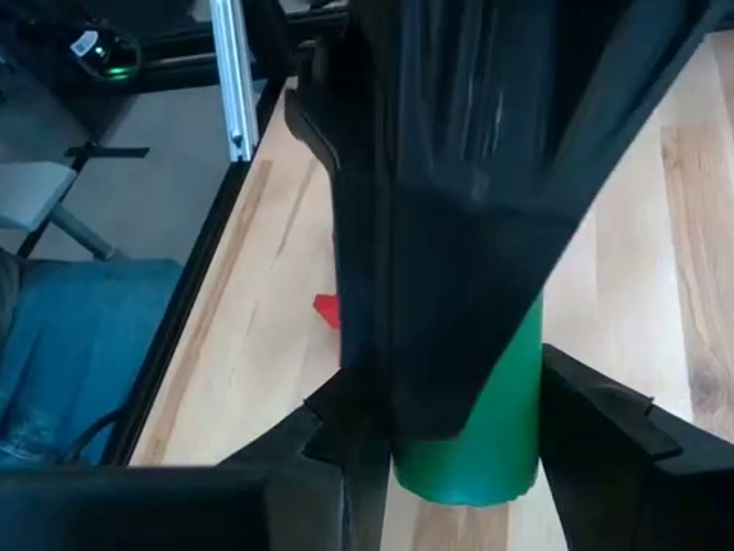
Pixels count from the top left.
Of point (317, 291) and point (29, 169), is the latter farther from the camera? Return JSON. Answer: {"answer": true}
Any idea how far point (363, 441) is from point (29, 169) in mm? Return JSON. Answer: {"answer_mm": 840}
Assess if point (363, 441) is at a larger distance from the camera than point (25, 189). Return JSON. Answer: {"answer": false}
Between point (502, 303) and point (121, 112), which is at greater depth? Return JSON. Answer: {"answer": "point (121, 112)"}
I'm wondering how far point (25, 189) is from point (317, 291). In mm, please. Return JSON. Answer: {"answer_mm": 586}
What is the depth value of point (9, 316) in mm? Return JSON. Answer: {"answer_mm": 626}
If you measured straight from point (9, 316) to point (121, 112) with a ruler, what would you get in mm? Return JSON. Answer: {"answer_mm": 1863}
